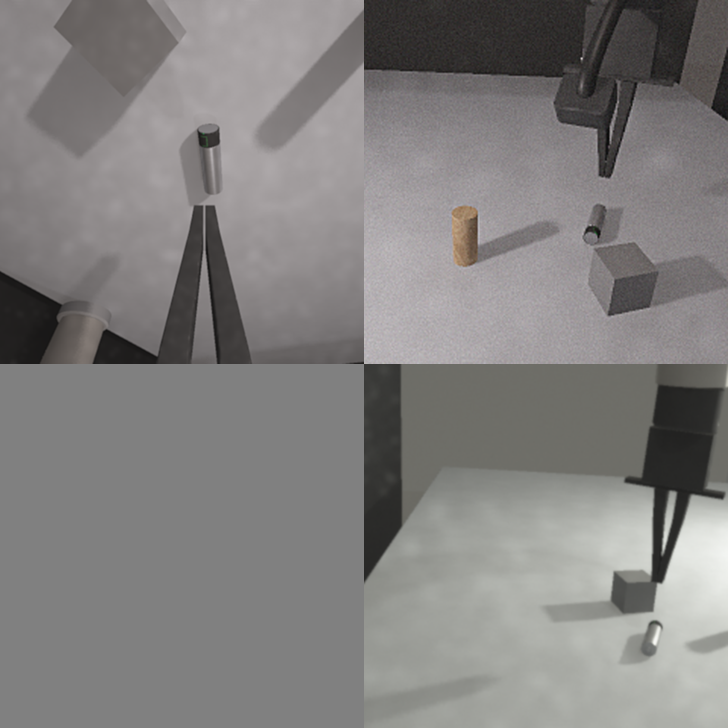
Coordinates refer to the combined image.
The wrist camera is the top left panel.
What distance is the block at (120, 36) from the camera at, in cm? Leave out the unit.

12.7

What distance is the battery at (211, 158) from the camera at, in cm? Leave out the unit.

19.9

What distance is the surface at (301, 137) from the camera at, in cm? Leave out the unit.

19.7

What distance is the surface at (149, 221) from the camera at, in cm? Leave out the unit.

28.5

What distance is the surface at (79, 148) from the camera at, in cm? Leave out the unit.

23.0

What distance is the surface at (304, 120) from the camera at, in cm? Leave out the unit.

18.7

